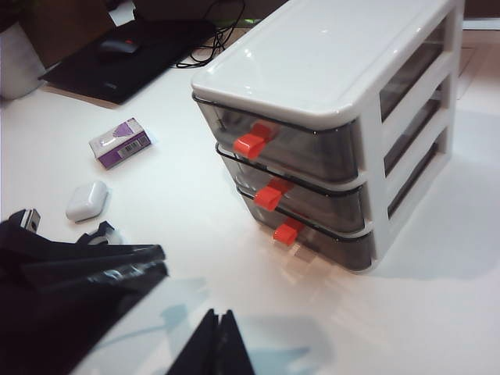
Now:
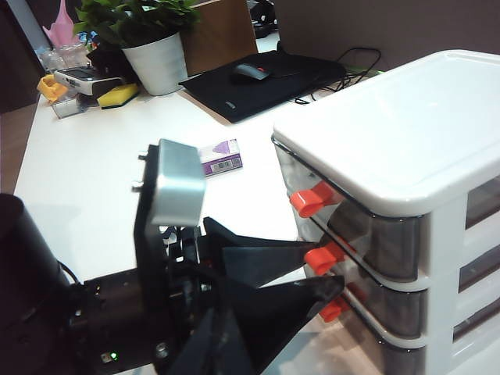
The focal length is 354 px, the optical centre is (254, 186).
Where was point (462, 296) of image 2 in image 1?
[389, 180]
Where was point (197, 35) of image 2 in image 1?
[40, 20]
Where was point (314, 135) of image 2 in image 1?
[235, 82]
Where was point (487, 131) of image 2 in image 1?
[376, 41]
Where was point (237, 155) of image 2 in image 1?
[142, 132]
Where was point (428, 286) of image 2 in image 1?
[366, 178]
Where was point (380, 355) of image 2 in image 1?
[339, 253]
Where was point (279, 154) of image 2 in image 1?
[204, 110]
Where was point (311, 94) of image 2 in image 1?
[190, 56]
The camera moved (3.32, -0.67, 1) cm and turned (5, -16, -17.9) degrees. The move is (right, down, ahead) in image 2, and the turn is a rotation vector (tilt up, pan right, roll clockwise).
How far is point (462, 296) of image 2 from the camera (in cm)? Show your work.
Same point in image 1: (389, 180)
Lens distortion: small
Corrected for the turn = (389, 180) rotated by (-5, 16, 17.9) degrees = (508, 279)
Disparity in x = 508 − 462 = 46 px
Pixels from centre = 508 − 254 = 254 px
Depth = (focal length × move right − pixels from centre × move ahead) / disparity = (354 × 3.32 − 254 × 1) / 46 = (1175.28 − 254) / 46 = 921.28 / 46 = 20.0 cm
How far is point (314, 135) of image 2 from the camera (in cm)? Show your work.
Same point in image 1: (235, 82)
Lens distortion: small
Corrected for the turn = (235, 82) rotated by (-5, 16, 17.9) degrees = (362, 126)
Disparity in x = 362 − 314 = 48 px
Pixels from centre = 362 − 254 = 108 px
Depth = (focal length × move right − pixels from centre × move ahead) / disparity = (354 × 3.32 − 108 × 1) / 48 = (1175.28 − 108) / 48 = 1067.28 / 48 = 22.2 cm
